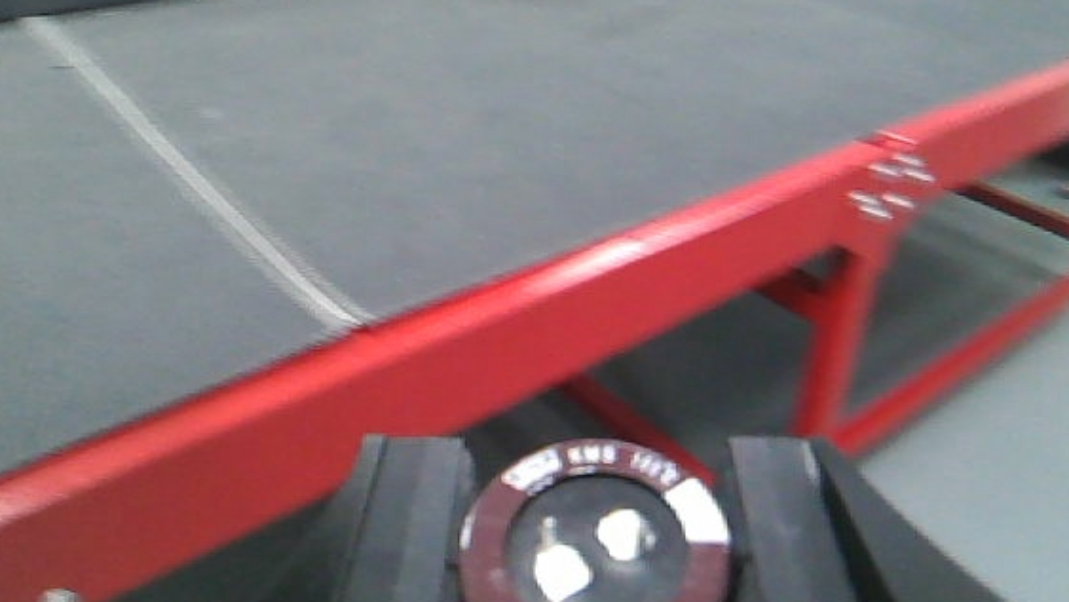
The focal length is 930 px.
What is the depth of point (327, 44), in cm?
111.4
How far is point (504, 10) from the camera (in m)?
1.291
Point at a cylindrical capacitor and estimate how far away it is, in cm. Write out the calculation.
Location: (597, 545)
Edges: (462, 588), (728, 588)
Span in the image = 728 − 462 = 266 px
Real span ≈ 2.5 cm
Depth = focal length × real span / span in the image = 930 × 2.5 / 266 = 8.7 cm
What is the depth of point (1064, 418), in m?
2.516
